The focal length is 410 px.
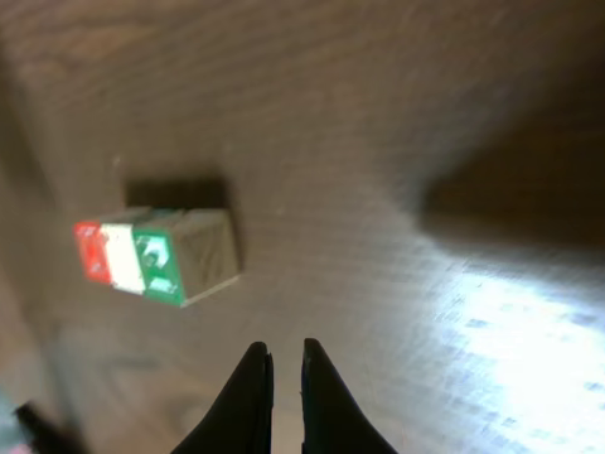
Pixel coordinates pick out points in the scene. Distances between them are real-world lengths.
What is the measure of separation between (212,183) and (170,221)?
0.02 meters

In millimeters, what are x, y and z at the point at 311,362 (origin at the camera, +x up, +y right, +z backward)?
(-26, 2, -80)

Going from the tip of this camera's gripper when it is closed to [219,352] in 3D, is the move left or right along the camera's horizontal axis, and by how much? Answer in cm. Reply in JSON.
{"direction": "left", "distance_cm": 3.5}

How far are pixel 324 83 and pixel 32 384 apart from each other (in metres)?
0.59

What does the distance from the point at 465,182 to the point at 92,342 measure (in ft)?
1.03

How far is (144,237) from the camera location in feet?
0.52

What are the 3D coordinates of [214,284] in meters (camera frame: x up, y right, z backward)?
(-0.023, -0.036, -0.164)

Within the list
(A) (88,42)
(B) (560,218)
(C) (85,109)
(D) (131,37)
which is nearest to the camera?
(B) (560,218)

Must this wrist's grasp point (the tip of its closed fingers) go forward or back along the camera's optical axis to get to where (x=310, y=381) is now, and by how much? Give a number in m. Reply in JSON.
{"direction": "back", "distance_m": 0.022}

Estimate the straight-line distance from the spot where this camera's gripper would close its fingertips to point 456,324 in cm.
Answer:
5.5

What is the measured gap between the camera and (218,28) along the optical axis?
0.14 m

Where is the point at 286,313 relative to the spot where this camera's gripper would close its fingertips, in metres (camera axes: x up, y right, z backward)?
(0.000, 0.000, -0.068)

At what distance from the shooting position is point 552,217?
3.80 inches

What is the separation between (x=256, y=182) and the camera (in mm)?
153

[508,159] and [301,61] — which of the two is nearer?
[508,159]

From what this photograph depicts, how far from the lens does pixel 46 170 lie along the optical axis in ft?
0.94

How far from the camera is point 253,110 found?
0.475 feet

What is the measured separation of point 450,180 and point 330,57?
0.163ft

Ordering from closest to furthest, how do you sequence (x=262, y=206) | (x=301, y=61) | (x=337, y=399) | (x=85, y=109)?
(x=337, y=399)
(x=301, y=61)
(x=262, y=206)
(x=85, y=109)

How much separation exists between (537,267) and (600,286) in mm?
12

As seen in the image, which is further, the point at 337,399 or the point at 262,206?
the point at 262,206

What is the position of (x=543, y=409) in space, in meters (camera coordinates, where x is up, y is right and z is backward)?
(-0.047, 0.062, -0.109)

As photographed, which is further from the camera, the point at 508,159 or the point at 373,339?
the point at 373,339

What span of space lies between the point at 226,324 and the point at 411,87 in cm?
13.3

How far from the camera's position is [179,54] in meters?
0.16

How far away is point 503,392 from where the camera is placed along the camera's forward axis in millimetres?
115

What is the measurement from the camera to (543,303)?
103 mm
